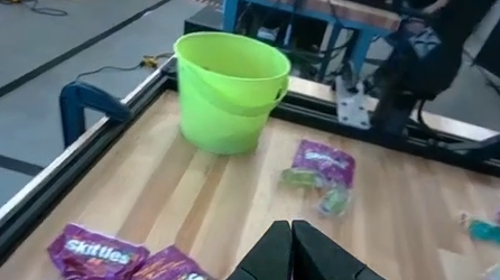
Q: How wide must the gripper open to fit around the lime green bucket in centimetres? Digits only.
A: 12.9
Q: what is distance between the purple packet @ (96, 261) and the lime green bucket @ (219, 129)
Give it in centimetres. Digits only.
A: 21.2
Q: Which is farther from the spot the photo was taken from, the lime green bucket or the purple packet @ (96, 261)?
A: lime green bucket
